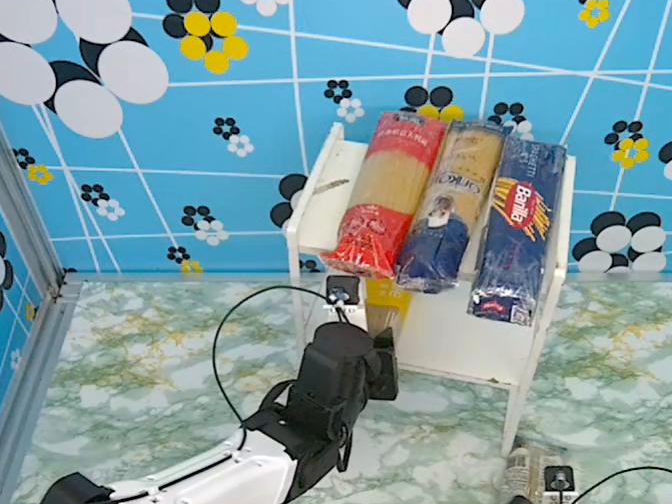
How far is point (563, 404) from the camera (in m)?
1.069
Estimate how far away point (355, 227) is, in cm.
74.8
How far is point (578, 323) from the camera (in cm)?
117.1
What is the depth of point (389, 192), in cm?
80.2
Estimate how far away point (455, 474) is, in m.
0.997
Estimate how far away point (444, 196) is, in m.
0.799
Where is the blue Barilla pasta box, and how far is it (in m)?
(513, 263), 0.719 m
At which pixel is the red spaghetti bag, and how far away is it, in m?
(372, 233), 0.743 m
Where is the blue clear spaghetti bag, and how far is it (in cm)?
(438, 250), 73.6 cm
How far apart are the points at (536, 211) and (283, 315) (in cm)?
52.3
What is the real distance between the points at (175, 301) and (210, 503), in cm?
70.1
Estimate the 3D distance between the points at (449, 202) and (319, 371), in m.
0.251
